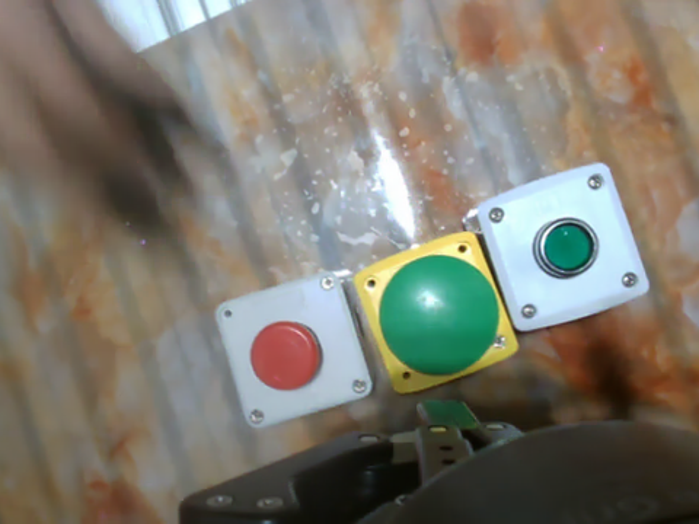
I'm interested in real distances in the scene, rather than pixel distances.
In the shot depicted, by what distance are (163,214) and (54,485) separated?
192mm

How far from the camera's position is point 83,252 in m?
0.432

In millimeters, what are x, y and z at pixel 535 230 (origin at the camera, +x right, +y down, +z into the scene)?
(96, -16, 342)

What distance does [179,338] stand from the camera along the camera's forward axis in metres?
0.427

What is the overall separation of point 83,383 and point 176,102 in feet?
0.638

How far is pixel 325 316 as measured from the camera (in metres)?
0.353

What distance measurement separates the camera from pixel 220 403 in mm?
425

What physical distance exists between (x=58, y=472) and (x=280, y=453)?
148 mm

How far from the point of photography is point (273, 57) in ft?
1.400

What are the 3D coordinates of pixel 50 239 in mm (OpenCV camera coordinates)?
(-199, -15, 434)

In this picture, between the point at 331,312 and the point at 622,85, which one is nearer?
the point at 331,312

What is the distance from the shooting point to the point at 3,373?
434 mm

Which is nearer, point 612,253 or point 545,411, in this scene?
point 612,253

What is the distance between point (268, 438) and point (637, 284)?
238mm

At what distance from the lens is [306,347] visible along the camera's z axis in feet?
1.085

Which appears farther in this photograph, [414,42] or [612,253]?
[414,42]

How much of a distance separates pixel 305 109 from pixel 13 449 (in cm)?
29.5

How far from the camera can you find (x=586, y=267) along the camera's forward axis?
1.084ft

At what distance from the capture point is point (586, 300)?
0.340 metres

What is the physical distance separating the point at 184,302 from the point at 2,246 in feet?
0.425

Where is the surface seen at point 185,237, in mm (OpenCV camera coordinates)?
(-107, -16, 428)
